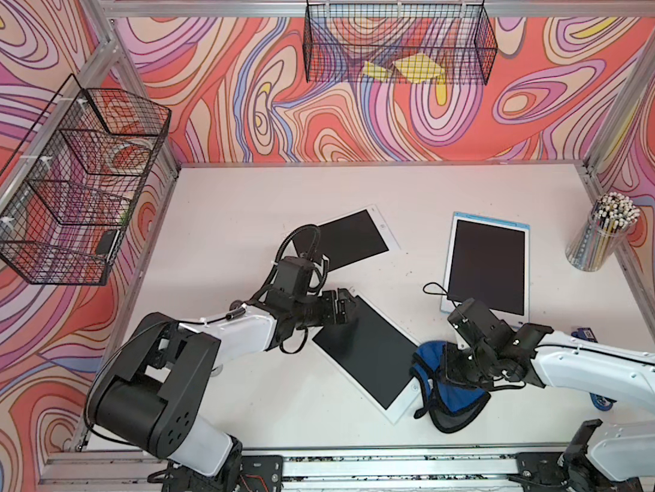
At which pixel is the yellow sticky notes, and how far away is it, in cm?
(415, 66), 92.3 cm
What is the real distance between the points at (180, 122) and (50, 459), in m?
0.773
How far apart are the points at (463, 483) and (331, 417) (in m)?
0.258
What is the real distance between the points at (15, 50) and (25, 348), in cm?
48.8
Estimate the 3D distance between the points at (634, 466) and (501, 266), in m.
0.500
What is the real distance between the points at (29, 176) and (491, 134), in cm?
102.0
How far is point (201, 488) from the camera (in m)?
0.686
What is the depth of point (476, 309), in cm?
69.9
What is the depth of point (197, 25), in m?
0.961
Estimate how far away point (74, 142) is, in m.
0.797
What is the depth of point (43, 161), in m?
0.719
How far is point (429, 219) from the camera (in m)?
1.105
